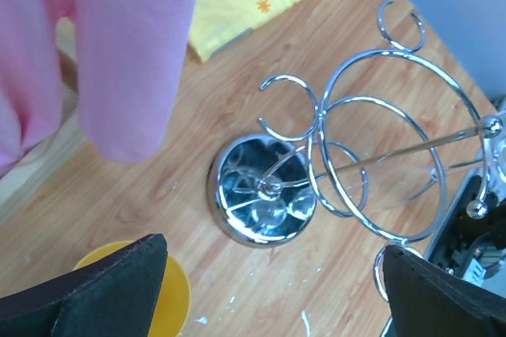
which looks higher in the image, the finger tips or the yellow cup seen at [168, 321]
the finger tips

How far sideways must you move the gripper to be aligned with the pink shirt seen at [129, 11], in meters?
left 0.063

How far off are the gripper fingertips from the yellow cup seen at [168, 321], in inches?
6.7

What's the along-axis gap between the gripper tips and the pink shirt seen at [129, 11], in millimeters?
81

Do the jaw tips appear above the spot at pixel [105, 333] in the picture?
yes

